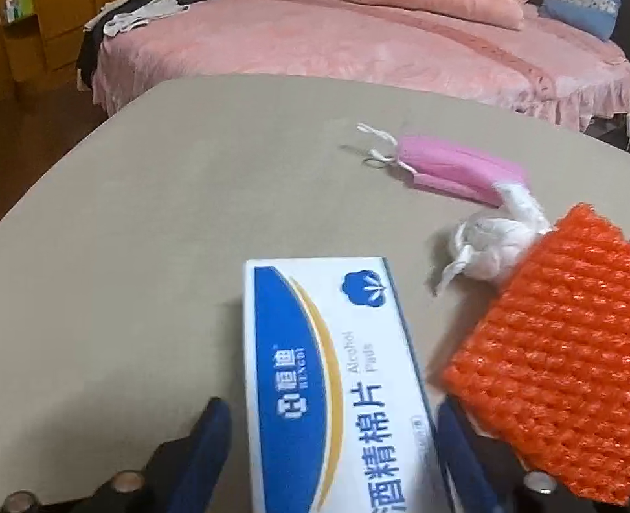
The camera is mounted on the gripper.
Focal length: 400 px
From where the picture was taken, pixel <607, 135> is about 1123 mm away.
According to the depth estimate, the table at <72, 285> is 191 mm from the camera.
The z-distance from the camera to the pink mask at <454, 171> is 235 mm.
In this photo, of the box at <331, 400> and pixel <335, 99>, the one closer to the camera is the box at <331, 400>.
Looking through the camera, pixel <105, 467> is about 122 mm away.
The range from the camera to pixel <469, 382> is 138 mm.
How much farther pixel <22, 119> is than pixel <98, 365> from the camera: 1765 mm.
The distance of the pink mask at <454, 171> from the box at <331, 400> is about 176 mm.
